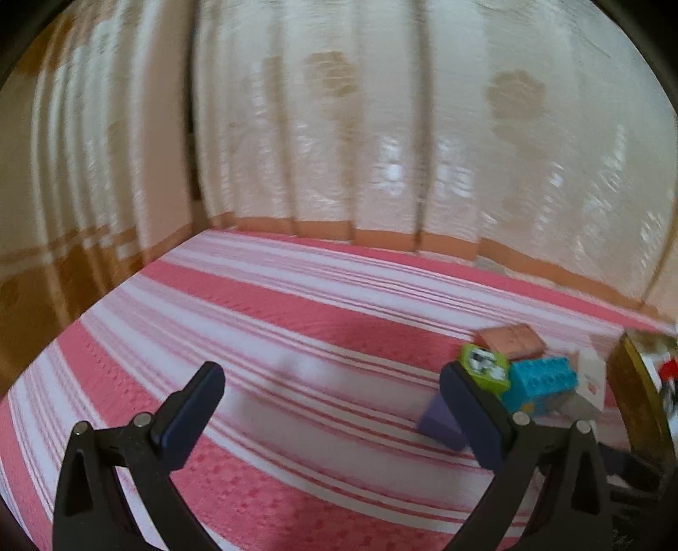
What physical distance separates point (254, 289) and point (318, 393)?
0.510 feet

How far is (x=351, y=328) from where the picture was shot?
23.8 centimetres

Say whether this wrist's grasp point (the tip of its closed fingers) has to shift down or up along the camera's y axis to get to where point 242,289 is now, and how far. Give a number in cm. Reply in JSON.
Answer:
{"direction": "up", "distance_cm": 3.5}

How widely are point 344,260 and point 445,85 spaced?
26.7 cm

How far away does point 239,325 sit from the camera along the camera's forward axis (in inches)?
9.34

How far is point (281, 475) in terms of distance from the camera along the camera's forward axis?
0.406 ft

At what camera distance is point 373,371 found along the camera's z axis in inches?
7.69

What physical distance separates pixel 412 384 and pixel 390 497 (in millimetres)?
91

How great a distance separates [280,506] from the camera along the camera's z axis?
10.6cm

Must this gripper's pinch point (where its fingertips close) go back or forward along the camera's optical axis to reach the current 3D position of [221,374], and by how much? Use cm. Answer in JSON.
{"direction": "back", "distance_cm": 3.3}

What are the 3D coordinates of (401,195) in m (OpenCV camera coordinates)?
(0.093, -0.126, 0.322)

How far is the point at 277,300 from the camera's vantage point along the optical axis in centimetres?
27.3

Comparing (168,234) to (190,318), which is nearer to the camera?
(190,318)

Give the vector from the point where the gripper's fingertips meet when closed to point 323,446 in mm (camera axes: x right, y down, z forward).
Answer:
(-5, 65, 12)

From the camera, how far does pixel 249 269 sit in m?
0.329

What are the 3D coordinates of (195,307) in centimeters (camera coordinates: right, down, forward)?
(-15.2, 2.0, 25.9)

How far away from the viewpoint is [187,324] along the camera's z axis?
23.5cm

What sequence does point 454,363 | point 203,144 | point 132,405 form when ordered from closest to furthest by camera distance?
point 454,363
point 132,405
point 203,144

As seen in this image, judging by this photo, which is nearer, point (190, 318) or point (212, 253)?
point (190, 318)

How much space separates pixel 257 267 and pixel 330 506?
287mm

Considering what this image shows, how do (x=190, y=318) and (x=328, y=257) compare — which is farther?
(x=328, y=257)

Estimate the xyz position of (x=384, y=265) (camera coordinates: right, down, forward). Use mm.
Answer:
(71, -33, 341)

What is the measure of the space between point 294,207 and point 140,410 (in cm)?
34.5

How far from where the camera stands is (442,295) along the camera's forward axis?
0.284m

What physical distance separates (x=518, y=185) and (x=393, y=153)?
0.181m

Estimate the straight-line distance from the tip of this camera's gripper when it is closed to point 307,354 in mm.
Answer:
84

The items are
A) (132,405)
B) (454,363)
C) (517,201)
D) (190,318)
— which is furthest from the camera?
(517,201)
